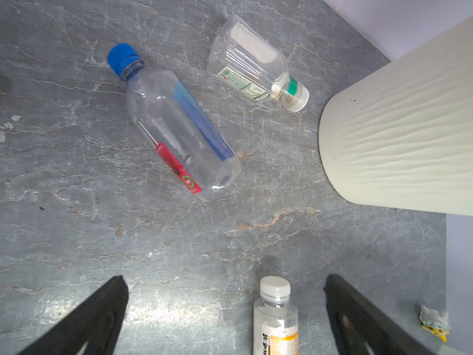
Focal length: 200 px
If the blue-cap bottle located at (177,135) and the green-collar bottle located at (251,70) swapped places, which one would move rightward in the picture, the green-collar bottle located at (251,70) or the blue-cap bottle located at (177,135)?
The blue-cap bottle
Sweeping upward from the bottom border of the picture, would the green-collar bottle located at (251,70) be reached after the blue-cap bottle located at (177,135)?
Yes
Moving the center of a region of interest from the green-collar bottle located at (251,70) over to the blue-cap bottle located at (177,135), is the horizontal move to the left or right?
Left
